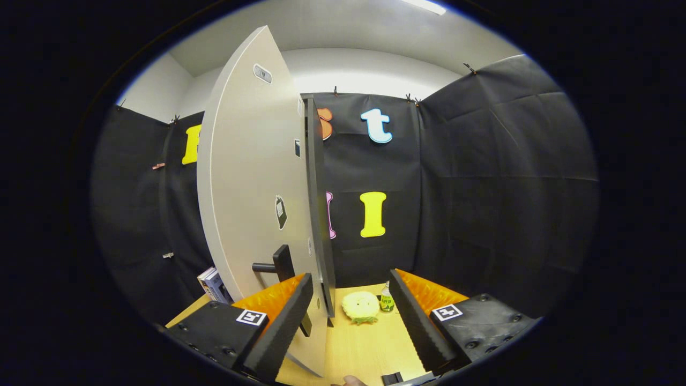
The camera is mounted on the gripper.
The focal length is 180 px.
When you look at this photo, can you tell me which of the two, the surface at 370,181 or the box located at 213,284, is positioned farther away from the camera that took it?

The surface at 370,181

Is the camera closer to the surface at 404,265 than to the small green bottle located at 386,301? (yes/no)

No

Determine the distance from the surface at 426,254 to the box located at 213,284. Give it in millimeters. Roughly is fine.

1286 millimeters

